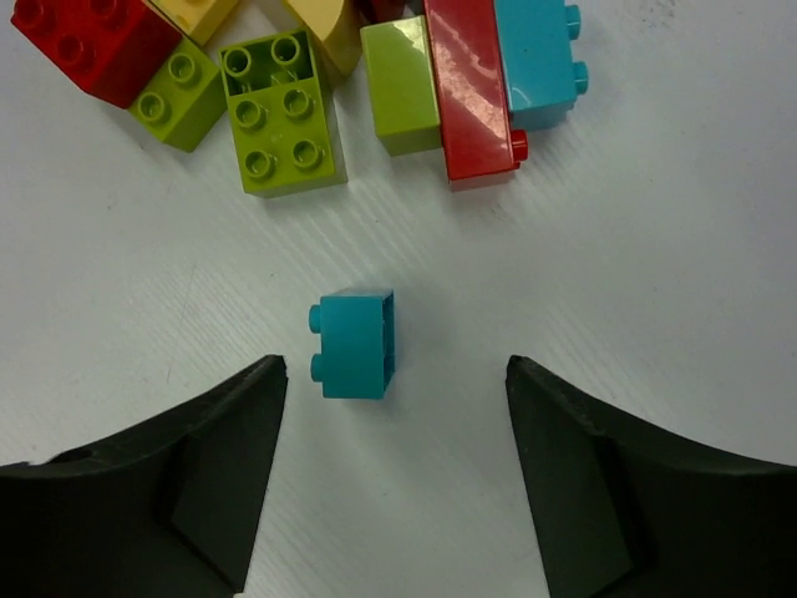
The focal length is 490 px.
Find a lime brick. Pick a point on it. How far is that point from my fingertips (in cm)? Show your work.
Where the fingertips would meet: at (394, 365), depth ≈ 14.9 cm
Lime brick: at (181, 105), depth ≈ 15.8 cm
Forward = object depth - fingertip depth = 15.8 - 14.9 = 0.9 cm
Right of the fingertips ≈ -6.9 cm
Down from the fingertips ≈ -8.3 cm
Straight-line distance = √(forward² + right² + down²) = √(0.9² + (-6.9)² + (-8.3)²) = 10.8 cm
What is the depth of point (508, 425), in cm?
17.6
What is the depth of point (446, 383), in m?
0.177
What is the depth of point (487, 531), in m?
0.181
